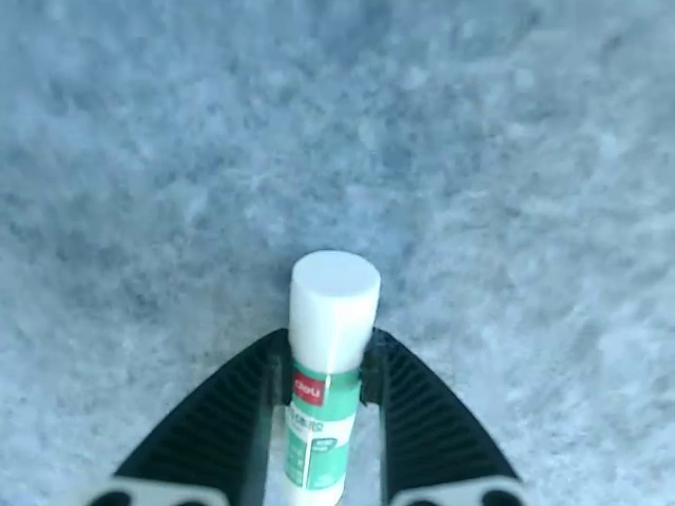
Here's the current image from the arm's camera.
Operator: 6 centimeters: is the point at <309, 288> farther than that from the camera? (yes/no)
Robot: yes
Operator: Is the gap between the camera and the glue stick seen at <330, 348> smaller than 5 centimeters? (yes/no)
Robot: no
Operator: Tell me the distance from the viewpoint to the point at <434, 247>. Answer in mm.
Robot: 111
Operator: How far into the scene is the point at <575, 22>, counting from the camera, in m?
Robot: 0.082
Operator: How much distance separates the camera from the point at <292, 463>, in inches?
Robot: 5.2
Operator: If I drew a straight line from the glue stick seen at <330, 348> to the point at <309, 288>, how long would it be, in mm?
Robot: 16
